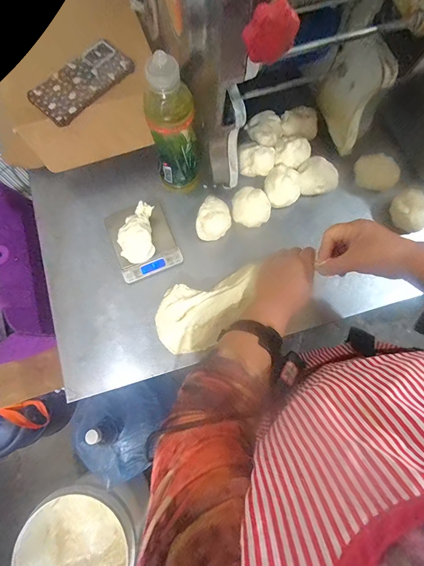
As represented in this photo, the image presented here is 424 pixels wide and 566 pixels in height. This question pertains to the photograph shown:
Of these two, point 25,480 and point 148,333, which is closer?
point 148,333

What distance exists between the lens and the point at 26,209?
0.590 m

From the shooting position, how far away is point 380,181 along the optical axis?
0.546 metres

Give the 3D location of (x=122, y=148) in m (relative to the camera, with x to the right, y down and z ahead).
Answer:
(-0.153, -0.231, 0.522)

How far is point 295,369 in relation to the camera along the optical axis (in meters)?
0.388

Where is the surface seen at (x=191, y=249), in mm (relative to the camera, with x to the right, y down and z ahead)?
(-37, -60, 537)

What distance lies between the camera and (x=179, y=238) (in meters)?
0.535

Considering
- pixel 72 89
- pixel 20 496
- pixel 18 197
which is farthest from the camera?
pixel 20 496

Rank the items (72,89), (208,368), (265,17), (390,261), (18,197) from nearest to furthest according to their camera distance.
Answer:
(265,17) < (208,368) < (390,261) < (72,89) < (18,197)

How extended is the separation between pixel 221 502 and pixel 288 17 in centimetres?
36.0

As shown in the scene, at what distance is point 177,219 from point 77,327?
250mm

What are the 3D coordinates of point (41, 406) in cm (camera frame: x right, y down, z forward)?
(-49.8, 36.3, 88.9)

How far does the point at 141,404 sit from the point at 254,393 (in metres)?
0.642

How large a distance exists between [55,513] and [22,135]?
105.0 centimetres

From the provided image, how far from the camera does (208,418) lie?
0.290 m

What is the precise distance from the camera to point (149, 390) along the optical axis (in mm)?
882

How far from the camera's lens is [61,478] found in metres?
1.244

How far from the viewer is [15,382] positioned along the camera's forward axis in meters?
0.613

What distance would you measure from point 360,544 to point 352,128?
0.563 m

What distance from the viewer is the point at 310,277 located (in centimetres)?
42.7

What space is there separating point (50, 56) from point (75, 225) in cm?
30.8

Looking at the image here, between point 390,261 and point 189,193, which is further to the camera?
point 189,193

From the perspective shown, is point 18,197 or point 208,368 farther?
point 18,197
